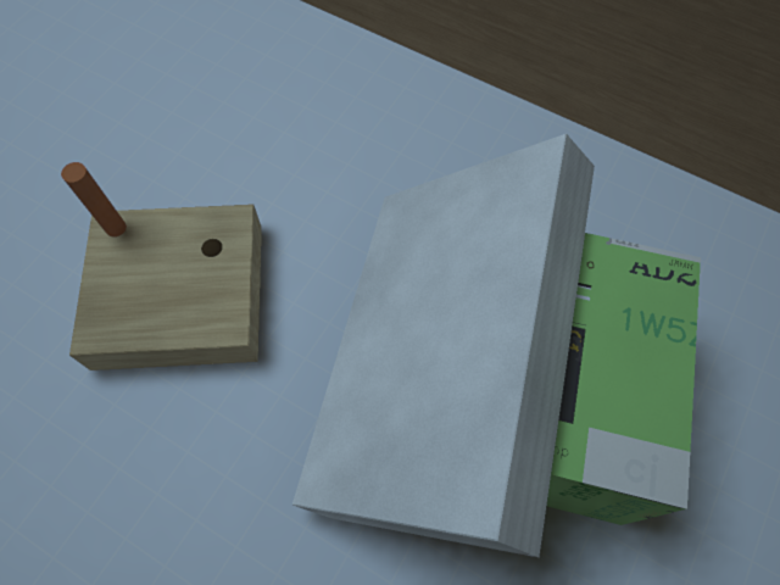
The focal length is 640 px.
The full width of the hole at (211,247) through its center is 1.1 centimetres.
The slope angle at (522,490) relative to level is 45 degrees.
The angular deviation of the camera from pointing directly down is 25 degrees.
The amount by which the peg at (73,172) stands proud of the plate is 4.9 centimetres.
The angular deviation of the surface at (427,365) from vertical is 45 degrees.
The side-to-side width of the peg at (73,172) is 1.1 centimetres.
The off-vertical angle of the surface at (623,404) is 90 degrees.
